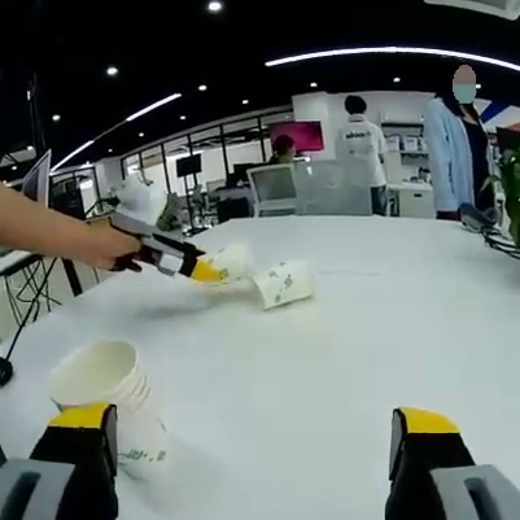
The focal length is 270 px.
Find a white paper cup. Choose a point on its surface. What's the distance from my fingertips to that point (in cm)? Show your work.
Where the fingertips would meet: pixel (275, 392), depth ≈ 12.8 cm
White paper cup: pixel (285, 283), depth ≈ 40.9 cm
Ahead = object depth - fingertip depth = 40.9 - 12.8 = 28.1 cm
Right of the fingertips ≈ 3.9 cm
Down from the fingertips ≈ -5.2 cm
Distance = √(ahead² + right² + down²) = √(28.1² + 3.9² + (-5.2)²) = 28.8 cm
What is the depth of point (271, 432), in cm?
21.6
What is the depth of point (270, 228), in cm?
97.7
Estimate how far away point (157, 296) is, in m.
0.537
